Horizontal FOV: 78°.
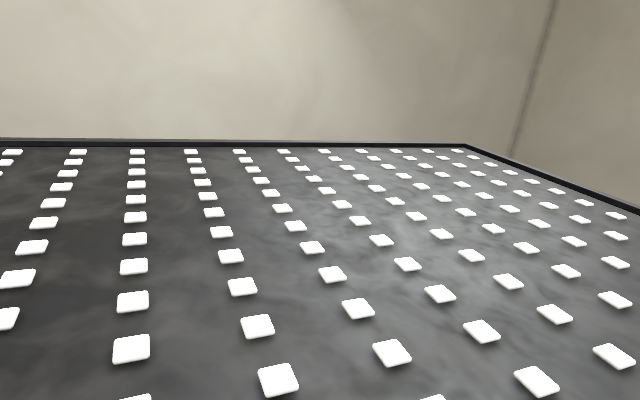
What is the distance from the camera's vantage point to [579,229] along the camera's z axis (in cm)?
45.8

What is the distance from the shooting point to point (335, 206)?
437 millimetres

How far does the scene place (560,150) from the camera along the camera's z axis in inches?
87.72

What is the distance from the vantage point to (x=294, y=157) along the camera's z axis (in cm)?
59.3

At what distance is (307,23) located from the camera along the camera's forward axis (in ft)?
5.753

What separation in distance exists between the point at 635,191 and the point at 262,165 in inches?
81.67

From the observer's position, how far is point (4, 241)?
306mm

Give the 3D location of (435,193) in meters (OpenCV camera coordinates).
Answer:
(0.152, -0.009, 0.523)

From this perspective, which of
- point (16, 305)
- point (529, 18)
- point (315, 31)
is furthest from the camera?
point (529, 18)

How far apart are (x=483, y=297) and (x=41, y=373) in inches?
11.22

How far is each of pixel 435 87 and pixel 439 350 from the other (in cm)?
209.0

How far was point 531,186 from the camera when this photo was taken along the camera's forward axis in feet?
1.973

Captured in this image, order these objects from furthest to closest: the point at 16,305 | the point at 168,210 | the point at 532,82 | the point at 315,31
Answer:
the point at 532,82, the point at 315,31, the point at 168,210, the point at 16,305

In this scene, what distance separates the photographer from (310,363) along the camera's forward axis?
0.223 metres

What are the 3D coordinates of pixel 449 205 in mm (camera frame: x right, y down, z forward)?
(158, 7, 486)

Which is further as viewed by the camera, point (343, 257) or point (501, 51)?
point (501, 51)

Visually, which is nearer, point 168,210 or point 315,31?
point 168,210

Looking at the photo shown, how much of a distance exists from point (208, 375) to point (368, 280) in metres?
0.143

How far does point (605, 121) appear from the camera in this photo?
2002 mm

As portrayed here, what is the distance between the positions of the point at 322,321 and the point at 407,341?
55 mm

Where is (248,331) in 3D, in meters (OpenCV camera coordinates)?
(-0.042, 0.078, 0.235)

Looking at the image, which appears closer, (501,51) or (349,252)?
(349,252)

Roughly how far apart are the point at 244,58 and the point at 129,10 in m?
0.459
